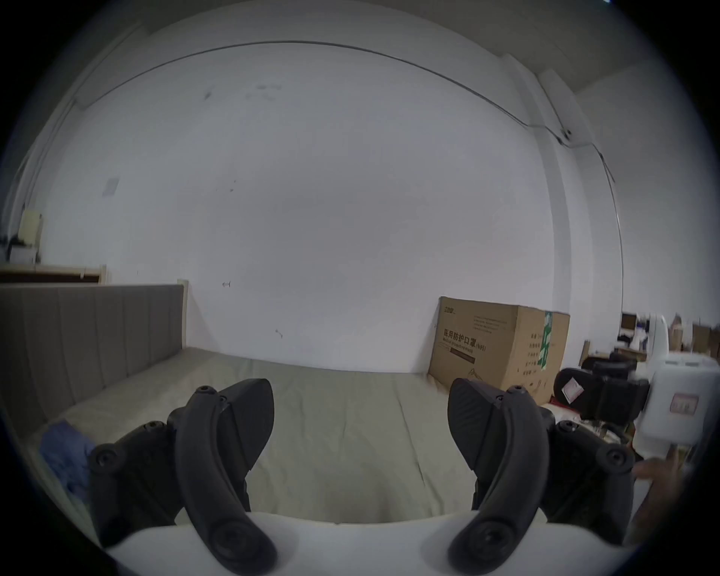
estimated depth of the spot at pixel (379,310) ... 1.20 meters
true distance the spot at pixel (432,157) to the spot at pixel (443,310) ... 1.05 meters
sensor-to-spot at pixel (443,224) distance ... 1.27 meters
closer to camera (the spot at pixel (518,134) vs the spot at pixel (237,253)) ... the spot at pixel (237,253)
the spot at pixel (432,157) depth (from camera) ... 1.26 meters
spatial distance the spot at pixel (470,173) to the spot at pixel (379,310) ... 1.21 meters
